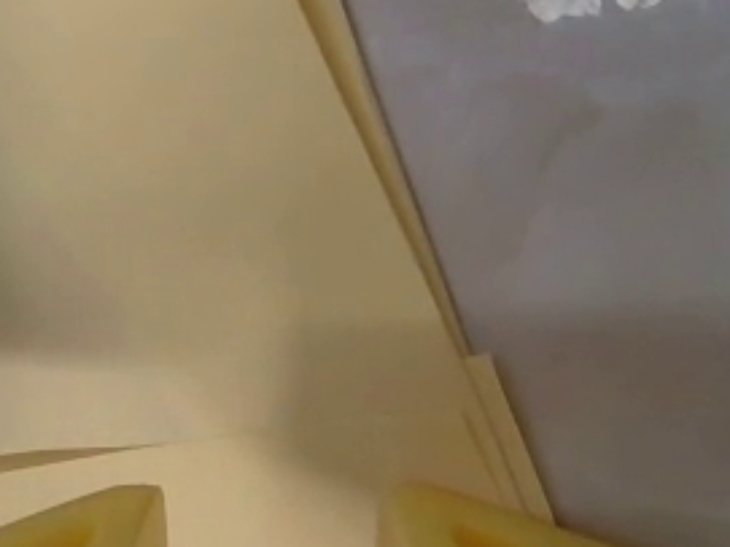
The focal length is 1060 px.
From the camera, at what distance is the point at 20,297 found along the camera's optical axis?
0.13 m

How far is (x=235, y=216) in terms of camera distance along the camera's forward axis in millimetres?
99

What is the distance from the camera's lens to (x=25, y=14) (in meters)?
0.11

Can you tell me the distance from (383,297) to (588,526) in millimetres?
24

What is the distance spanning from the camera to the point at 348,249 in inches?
3.60

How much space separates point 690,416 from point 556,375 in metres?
0.01

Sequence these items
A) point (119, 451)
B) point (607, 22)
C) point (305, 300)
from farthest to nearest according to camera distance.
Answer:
point (119, 451), point (305, 300), point (607, 22)

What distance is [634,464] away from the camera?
0.08 m

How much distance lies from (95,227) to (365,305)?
36 mm

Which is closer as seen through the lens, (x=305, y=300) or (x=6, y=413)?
(x=305, y=300)

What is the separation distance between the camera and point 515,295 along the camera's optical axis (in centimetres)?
8.3

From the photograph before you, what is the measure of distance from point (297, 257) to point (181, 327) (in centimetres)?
2.0

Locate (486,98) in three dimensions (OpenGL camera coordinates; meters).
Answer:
(0.009, 0.013, -0.079)

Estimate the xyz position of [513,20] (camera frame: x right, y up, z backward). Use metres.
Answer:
(0.011, 0.018, -0.076)

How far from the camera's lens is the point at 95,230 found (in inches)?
4.44

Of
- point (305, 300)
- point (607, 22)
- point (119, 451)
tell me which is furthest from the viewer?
point (119, 451)

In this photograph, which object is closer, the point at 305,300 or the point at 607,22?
the point at 607,22

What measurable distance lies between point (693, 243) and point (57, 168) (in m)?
0.07

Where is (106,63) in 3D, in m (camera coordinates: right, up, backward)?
(-0.026, 0.021, -0.103)

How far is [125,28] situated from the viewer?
100 millimetres

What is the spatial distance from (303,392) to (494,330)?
0.02 meters

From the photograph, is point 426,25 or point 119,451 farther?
point 119,451

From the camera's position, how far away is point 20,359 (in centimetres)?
13.1
